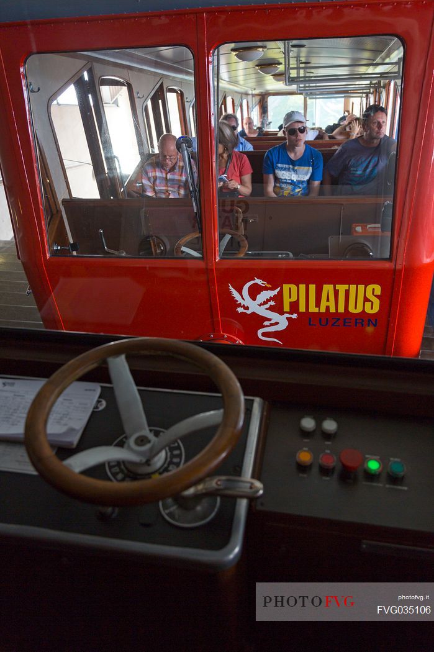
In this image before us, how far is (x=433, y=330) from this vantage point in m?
2.64

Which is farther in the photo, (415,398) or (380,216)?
(380,216)

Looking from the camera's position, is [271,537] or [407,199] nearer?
[271,537]

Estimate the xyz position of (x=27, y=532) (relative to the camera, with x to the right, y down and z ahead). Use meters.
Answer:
(-0.38, 0.42, 0.95)

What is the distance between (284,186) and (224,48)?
703mm

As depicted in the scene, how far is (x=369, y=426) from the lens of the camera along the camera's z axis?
1.17 meters

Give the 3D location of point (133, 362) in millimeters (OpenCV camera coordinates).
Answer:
(-231, 101, 1309)

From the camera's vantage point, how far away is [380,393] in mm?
1174

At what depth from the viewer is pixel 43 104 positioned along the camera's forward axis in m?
2.29

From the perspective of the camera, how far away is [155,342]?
94 centimetres

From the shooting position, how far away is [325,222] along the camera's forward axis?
2.42m

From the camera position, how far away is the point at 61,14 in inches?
79.4

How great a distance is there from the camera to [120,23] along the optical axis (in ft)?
6.61

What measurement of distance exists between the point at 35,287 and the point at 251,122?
2197 millimetres

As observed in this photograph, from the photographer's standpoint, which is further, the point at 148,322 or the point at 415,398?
the point at 148,322

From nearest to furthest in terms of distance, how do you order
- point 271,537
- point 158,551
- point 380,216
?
point 158,551, point 271,537, point 380,216

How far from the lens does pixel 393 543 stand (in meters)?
0.98

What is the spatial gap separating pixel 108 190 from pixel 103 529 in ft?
6.18

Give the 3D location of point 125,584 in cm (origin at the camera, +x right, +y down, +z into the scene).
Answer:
(-20, 57, 104)

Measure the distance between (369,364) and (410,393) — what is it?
0.12 metres

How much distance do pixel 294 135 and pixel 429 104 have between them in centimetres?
67

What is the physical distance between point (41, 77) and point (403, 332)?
2.16 metres

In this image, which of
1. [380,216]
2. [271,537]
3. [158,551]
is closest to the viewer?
[158,551]
